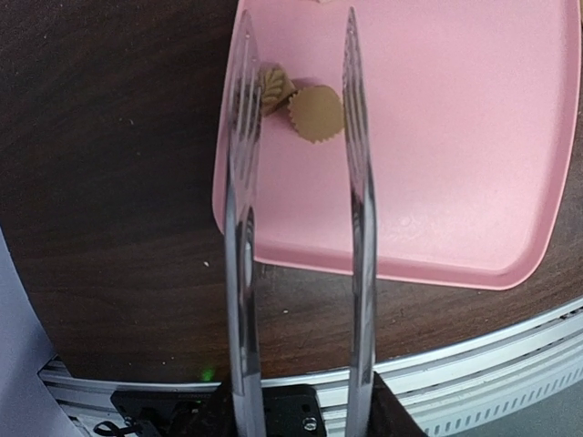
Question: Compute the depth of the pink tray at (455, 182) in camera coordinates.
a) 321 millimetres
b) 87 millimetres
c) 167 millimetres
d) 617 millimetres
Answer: c

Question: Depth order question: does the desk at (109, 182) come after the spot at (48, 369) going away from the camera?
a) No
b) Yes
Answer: a

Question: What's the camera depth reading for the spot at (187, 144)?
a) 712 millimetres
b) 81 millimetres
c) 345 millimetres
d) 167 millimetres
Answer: d

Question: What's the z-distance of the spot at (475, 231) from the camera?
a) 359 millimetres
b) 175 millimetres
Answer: b

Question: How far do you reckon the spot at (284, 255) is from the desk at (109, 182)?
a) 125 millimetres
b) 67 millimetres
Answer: a

